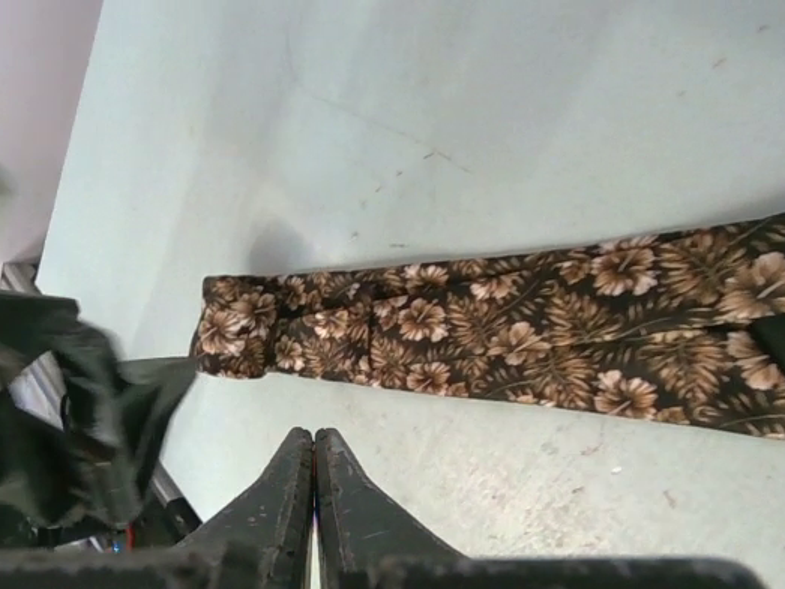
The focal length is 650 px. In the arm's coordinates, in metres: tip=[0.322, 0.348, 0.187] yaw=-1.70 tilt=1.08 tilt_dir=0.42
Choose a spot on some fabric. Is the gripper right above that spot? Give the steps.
Fabric: pixel (686, 326)
Where the gripper would land: (599, 392)
Offset right in the picture ≈ 0.034 m
Offset up in the picture ≈ 0.027 m
Picture right, in the arm's axes = (cos(yaw), sin(yaw)) = (cos(-1.70), sin(-1.70)) = (-0.129, -0.992)
Picture up, in the arm's axes = (-sin(yaw), cos(yaw)) = (0.992, -0.129)
Move = offset right × picture right + offset up × picture up = 0.034 × (-0.129, -0.992) + 0.027 × (0.992, -0.129) = (0.022, -0.037) m
Goal = tip + move = (0.322, 0.348) + (0.022, -0.037) = (0.344, 0.311) m
Length of the move = √(0.022² + (-0.037)²) = 0.043 m
Lined up (within 0.02 m)? 0.043 ≥ 0.02, so no
